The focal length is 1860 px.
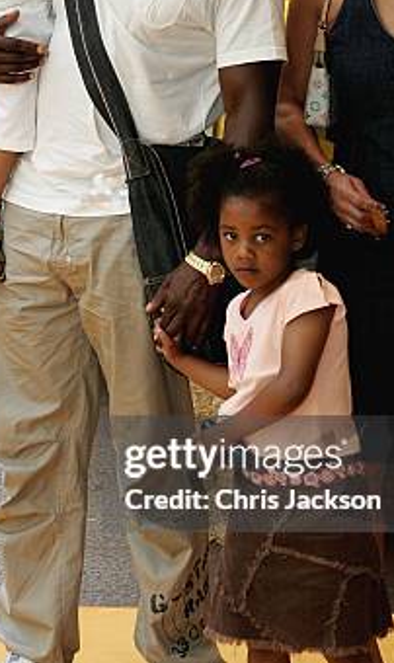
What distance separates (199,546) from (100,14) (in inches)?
38.9

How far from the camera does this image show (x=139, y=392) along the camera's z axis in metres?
3.33

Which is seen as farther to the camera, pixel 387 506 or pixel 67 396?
pixel 387 506

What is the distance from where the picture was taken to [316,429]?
302 centimetres

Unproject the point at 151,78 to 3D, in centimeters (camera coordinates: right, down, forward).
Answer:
(-8, -43, 318)

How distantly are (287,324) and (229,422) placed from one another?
0.61ft

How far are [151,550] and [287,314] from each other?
641 millimetres

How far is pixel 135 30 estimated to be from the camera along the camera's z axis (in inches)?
124

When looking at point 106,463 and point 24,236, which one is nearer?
point 24,236

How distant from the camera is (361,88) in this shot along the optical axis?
10.5 ft

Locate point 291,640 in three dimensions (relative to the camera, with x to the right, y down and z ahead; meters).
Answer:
(0.15, 0.49, 2.99)

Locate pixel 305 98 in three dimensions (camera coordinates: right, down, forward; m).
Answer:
(0.19, -0.41, 3.29)

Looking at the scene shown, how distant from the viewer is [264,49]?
3087mm

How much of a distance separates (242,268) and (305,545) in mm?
457

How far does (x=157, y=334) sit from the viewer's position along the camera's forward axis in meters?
3.14

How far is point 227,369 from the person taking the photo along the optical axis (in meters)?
3.09

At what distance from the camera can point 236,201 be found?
2.96 metres

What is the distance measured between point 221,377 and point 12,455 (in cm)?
52

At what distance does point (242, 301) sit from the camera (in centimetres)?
308

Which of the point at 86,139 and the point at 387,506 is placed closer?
the point at 86,139

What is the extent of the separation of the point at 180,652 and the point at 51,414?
1.69 feet
